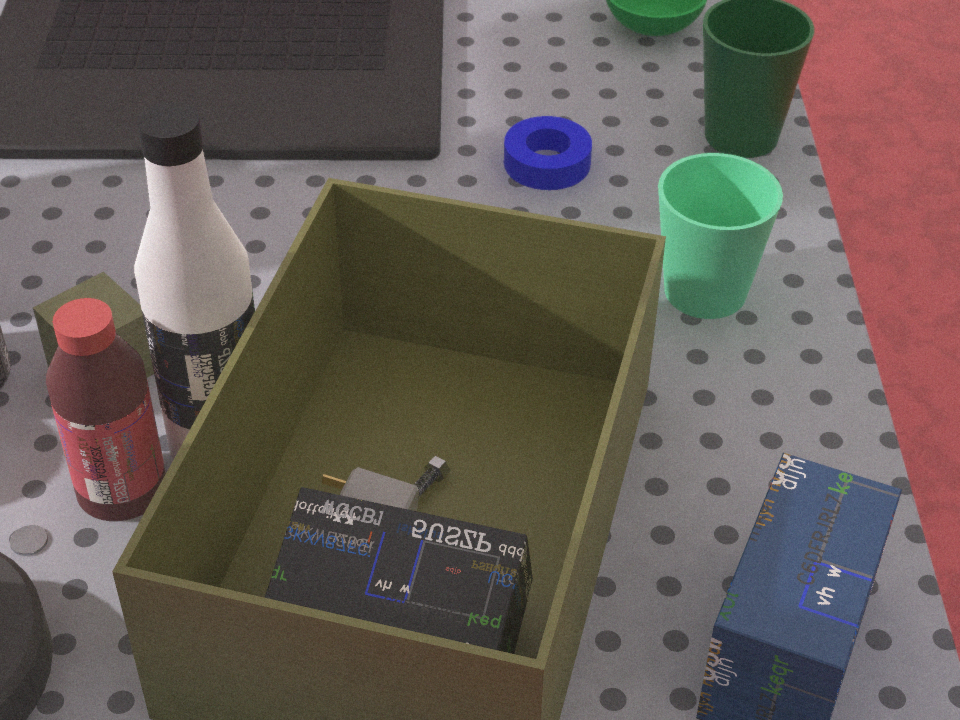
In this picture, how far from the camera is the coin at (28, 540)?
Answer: Measured from the camera, the coin at (28, 540) is 86.1 cm away.
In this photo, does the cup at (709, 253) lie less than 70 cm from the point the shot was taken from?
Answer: No
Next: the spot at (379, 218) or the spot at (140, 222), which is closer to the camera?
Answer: Between the spot at (140, 222) and the spot at (379, 218), the nearer to the camera turns out to be the spot at (379, 218).
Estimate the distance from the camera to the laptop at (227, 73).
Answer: In camera coordinates, the laptop at (227, 73) has a depth of 117.2 cm.
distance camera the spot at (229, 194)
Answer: The camera sees the spot at (229, 194) at a depth of 108.6 cm.
